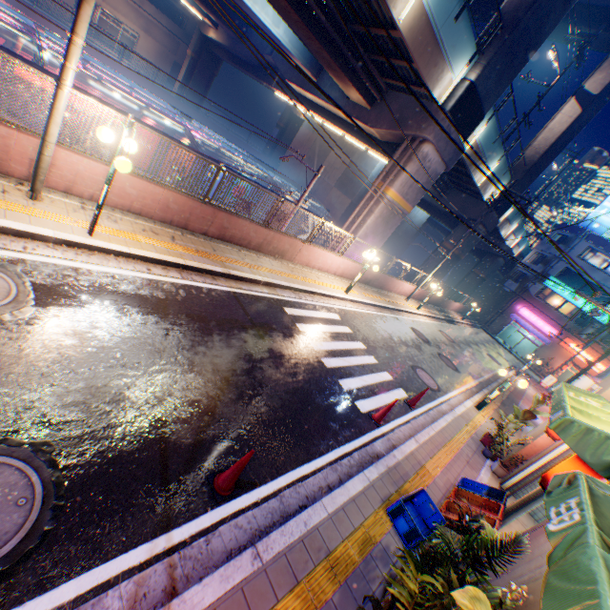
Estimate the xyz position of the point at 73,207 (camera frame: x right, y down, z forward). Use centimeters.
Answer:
(-533, -225, 703)

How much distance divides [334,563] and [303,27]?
1761 centimetres

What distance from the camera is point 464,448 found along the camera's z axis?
30.3 feet

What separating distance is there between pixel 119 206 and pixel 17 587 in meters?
7.76

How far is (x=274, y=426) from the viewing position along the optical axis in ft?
18.7

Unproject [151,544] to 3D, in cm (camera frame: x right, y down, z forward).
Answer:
(-168, 262, 334)

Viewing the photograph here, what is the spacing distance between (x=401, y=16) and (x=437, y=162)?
7537 millimetres

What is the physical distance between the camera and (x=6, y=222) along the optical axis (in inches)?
214

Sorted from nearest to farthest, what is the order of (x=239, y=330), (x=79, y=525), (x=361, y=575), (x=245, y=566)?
(x=79, y=525) → (x=245, y=566) → (x=361, y=575) → (x=239, y=330)

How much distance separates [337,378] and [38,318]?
6.52m

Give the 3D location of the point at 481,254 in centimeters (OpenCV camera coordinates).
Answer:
(2257, -639, 3894)

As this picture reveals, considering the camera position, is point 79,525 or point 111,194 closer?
point 79,525

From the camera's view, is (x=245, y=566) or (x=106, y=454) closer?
(x=245, y=566)

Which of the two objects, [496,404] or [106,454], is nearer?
[106,454]

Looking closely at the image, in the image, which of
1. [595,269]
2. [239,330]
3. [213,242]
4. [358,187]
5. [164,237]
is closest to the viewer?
[239,330]

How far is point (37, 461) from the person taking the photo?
3.32 meters

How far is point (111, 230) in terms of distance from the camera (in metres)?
7.17

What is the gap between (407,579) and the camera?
3.40 metres

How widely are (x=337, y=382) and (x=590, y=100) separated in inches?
1183

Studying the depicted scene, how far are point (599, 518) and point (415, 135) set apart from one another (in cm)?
1723

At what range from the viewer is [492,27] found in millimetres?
13742

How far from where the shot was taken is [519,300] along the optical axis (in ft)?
128

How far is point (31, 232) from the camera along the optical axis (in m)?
5.64
